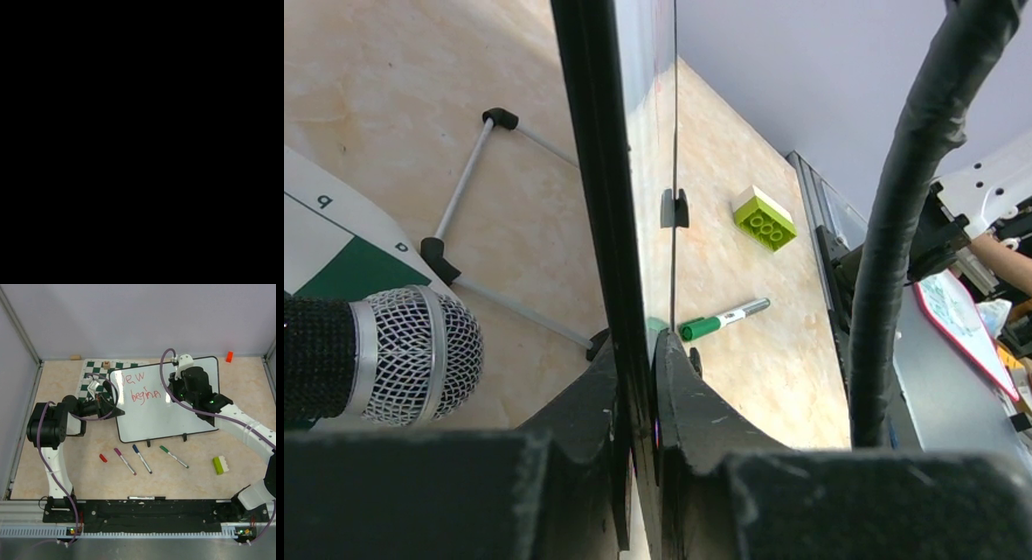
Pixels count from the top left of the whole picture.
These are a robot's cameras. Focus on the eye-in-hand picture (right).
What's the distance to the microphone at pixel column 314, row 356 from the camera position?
14.8 centimetres.
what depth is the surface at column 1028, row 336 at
520.7 centimetres.
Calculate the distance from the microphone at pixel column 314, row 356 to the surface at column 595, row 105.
13.7 centimetres.
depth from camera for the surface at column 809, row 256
64.7 centimetres.
